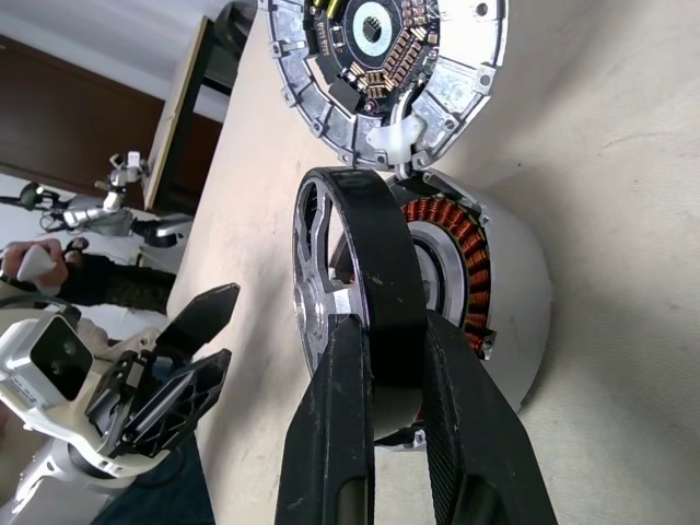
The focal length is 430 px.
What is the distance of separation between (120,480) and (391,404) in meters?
0.250

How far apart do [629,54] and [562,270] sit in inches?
2.51

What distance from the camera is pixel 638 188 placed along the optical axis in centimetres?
11.3

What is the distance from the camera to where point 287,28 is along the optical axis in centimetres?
14.7

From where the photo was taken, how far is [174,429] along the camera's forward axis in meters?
0.227

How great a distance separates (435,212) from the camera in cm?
13.7

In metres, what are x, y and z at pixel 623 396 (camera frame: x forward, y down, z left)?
(0.106, 0.034, -0.069)

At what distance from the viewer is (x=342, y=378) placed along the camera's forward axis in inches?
2.78

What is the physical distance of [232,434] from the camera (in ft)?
1.023

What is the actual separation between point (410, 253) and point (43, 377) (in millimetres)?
224

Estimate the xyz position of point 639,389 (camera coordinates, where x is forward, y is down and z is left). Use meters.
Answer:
(0.103, 0.032, -0.071)

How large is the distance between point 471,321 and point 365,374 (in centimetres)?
5.2

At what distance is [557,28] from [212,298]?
22.9 centimetres

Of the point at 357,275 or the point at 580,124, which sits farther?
the point at 580,124

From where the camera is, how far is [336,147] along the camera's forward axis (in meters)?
0.154

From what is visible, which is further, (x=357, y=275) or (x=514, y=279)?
(x=514, y=279)

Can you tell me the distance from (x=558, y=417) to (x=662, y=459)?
0.98 inches

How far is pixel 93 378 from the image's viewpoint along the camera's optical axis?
250 mm

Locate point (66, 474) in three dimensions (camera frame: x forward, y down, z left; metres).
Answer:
(0.245, 0.125, 0.162)

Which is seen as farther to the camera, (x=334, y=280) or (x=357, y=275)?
(x=334, y=280)

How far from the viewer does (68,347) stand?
0.788ft
